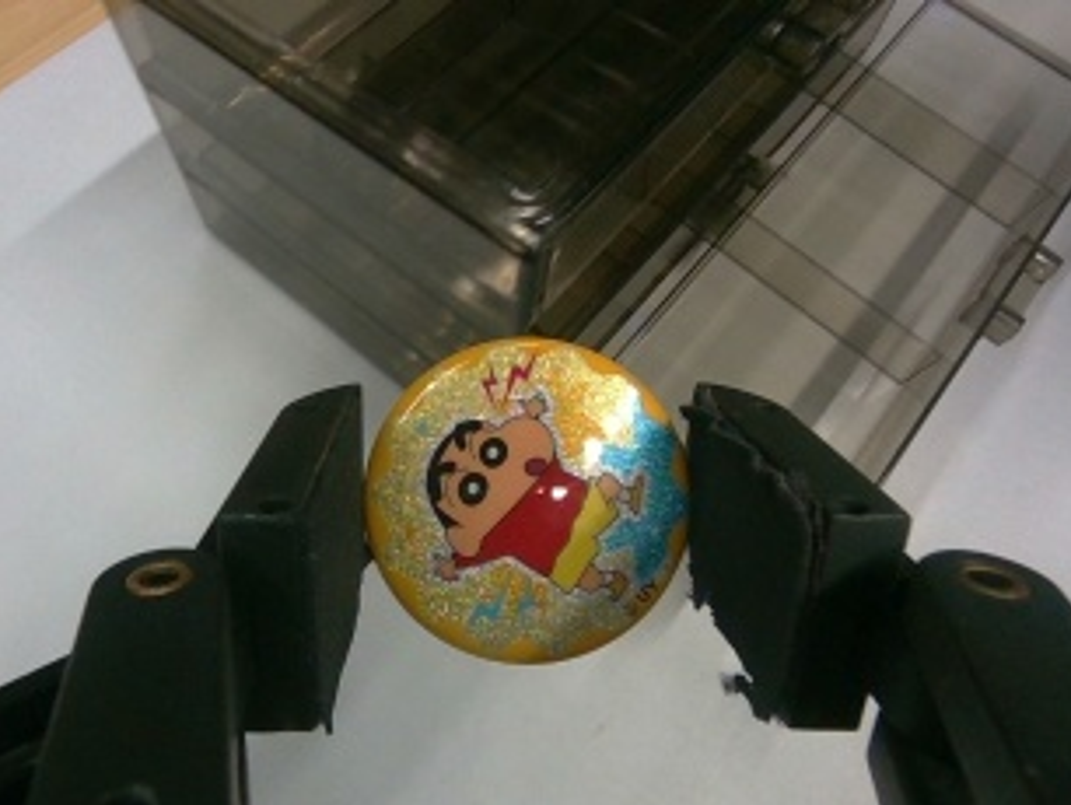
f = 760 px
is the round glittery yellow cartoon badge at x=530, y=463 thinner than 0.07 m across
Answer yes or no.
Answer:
yes
